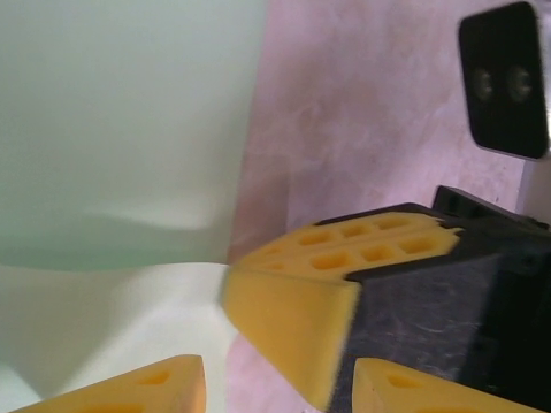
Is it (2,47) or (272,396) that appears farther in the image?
(272,396)

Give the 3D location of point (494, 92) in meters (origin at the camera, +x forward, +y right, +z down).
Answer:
(0.122, 0.059, -0.031)

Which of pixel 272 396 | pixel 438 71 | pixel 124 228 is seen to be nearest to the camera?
pixel 124 228

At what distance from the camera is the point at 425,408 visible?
0.070 m

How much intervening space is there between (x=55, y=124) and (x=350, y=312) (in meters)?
0.074

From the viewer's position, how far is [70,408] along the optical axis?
2.69 inches

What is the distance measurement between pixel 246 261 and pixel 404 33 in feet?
0.458

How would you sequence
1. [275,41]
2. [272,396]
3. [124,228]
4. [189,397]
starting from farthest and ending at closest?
[272,396] > [275,41] > [124,228] > [189,397]

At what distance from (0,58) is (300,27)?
0.306ft

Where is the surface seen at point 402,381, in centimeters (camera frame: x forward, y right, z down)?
(7.9, 2.2, 3.1)

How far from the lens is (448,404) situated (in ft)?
0.230

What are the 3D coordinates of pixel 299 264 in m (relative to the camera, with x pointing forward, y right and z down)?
(0.118, 0.006, 0.015)

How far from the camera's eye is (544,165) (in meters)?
0.132

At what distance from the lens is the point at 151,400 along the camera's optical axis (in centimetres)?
7.0

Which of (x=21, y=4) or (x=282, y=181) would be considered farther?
(x=282, y=181)

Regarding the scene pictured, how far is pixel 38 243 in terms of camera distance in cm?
9.6

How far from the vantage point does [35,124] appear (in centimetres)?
9.0

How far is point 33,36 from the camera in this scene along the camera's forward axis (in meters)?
0.087

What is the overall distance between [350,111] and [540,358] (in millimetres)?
112

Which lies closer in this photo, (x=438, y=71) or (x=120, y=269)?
(x=120, y=269)

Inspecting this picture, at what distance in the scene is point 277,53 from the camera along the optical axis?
142 millimetres

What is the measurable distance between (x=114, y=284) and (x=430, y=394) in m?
0.078

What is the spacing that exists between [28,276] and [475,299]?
3.97 inches
